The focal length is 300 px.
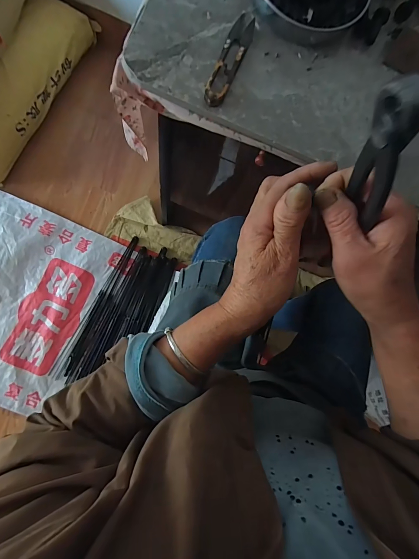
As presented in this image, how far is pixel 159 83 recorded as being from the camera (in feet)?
1.043

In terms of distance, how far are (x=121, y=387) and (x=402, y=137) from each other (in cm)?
25.9

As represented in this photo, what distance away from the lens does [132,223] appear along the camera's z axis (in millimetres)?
1064

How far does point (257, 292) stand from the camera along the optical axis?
235 mm

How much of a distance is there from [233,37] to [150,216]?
29.63 inches

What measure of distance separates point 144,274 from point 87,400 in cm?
82.0

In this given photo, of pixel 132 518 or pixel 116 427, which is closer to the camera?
pixel 132 518

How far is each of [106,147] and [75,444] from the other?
108.9 cm

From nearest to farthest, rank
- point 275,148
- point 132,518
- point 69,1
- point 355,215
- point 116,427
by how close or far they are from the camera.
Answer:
point 132,518
point 355,215
point 116,427
point 275,148
point 69,1

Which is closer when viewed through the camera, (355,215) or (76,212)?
(355,215)

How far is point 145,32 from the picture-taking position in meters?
0.321

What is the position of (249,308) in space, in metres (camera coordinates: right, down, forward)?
(0.032, 0.023, 0.240)

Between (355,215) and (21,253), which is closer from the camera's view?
(355,215)

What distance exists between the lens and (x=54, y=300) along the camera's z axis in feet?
3.289

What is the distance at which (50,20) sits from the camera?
37.55 inches

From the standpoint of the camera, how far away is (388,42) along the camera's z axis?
36.7cm

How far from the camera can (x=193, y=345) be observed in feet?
0.824

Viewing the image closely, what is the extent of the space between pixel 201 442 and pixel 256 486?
4.4cm

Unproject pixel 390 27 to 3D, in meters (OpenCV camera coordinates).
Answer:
(0.221, -0.309, 0.365)

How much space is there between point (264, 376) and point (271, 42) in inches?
16.23

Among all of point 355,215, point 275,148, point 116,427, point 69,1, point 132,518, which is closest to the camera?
point 132,518

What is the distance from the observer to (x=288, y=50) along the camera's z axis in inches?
13.55

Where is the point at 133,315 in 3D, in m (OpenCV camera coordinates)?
(-0.262, 0.124, 1.024)
